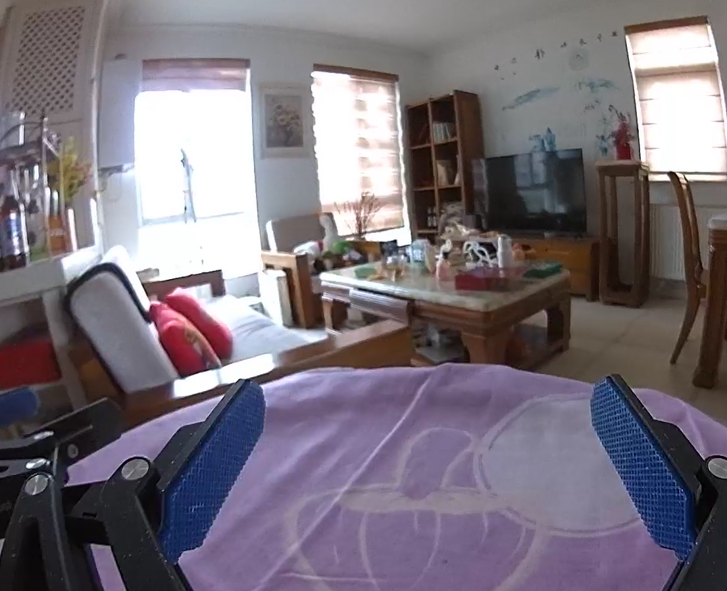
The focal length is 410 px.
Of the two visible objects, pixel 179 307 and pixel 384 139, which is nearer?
pixel 179 307

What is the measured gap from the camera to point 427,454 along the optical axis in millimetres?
315

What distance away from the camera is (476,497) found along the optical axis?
0.834 feet

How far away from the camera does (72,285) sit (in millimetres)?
797

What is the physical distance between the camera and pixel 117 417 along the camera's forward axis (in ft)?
0.58

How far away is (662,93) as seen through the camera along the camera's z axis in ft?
8.12

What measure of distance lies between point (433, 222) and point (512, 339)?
2807 mm

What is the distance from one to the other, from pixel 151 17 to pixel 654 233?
4.78 m

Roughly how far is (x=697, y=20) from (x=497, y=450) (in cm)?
386.8

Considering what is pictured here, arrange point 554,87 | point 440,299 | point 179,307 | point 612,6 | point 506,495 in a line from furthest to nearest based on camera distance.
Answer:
point 554,87, point 612,6, point 440,299, point 179,307, point 506,495

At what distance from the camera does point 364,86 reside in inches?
163.26

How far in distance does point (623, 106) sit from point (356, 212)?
9.396ft

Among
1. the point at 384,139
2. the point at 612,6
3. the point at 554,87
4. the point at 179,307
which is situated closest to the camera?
the point at 179,307

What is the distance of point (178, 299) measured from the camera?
64.45 inches

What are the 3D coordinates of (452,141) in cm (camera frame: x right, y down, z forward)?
(92.9, -165.2, 408.2)

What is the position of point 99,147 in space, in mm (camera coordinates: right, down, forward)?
(-2016, -1036, 2431)

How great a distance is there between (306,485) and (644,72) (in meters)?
3.93

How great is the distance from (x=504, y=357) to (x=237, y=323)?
4.641 ft

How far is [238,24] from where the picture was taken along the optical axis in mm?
3238

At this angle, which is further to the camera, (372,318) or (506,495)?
(372,318)

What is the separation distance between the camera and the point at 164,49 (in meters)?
2.90

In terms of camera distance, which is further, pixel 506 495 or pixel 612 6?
pixel 612 6

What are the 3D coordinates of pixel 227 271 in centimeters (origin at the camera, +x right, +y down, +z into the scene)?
(-124.3, -20.4, 357.1)
